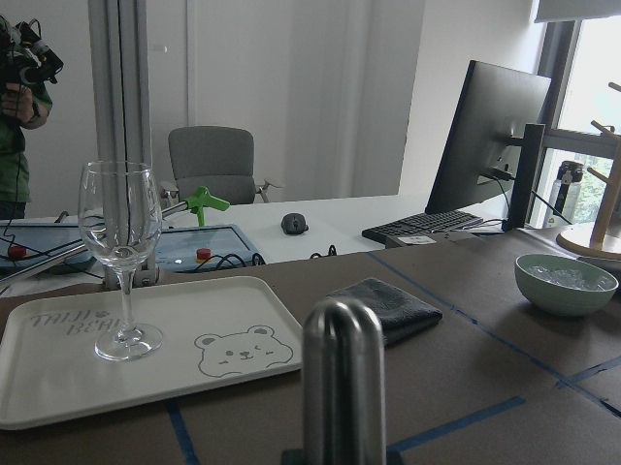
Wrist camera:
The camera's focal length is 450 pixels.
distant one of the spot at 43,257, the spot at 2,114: the spot at 2,114
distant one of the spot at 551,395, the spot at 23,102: the spot at 23,102
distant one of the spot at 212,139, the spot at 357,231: the spot at 212,139
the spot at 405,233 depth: 1.22 metres
